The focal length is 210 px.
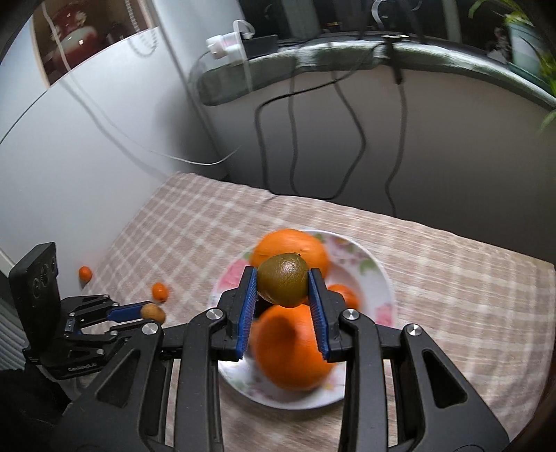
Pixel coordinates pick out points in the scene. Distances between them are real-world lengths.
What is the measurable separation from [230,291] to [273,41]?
412 millimetres

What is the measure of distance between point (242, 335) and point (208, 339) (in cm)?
1.3

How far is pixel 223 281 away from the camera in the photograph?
21.8cm

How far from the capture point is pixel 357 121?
0.311m

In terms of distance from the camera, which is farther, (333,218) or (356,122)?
(356,122)

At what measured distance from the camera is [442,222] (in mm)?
336

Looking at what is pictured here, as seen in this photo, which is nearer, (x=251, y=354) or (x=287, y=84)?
(x=251, y=354)

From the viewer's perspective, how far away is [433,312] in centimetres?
15.8

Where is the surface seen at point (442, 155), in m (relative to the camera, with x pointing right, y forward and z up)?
(0.255, 0.255, 0.102)

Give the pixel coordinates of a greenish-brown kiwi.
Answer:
(283, 283)

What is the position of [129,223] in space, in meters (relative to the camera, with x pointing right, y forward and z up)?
(-0.359, 0.417, -0.008)

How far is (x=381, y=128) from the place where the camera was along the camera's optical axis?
0.293 m

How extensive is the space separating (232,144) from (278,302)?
50.0 cm

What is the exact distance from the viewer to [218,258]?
282 millimetres

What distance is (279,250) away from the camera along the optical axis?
17.8 cm

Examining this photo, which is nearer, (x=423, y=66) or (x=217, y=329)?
(x=217, y=329)

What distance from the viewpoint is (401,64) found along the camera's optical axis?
18.9cm

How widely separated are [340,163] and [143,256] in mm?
411
